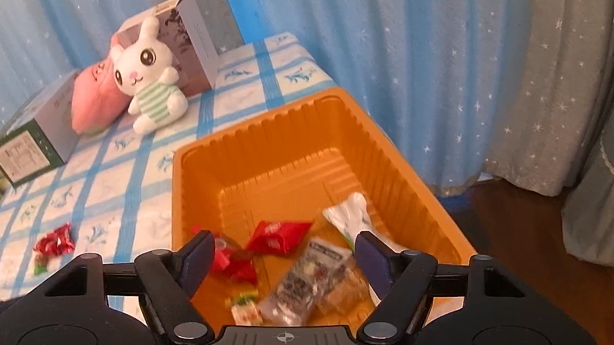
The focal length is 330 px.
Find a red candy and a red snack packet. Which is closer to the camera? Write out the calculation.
Red candy: pixel (53, 243), depth ~ 40.0 cm
Red snack packet: pixel (272, 238), depth ~ 29.8 cm
Compare the depths: 29.8 < 40.0
Closer: red snack packet
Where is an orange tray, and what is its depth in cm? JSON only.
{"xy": [296, 159], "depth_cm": 40.5}
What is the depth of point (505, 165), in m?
1.056
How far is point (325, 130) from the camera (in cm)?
39.7
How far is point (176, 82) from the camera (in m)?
0.589
